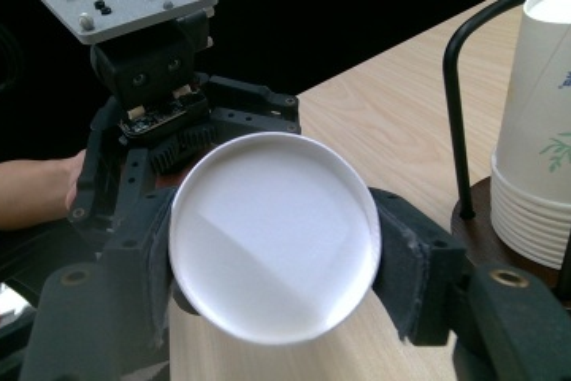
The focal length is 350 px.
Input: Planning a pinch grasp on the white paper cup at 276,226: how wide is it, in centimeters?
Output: 5.1 centimeters
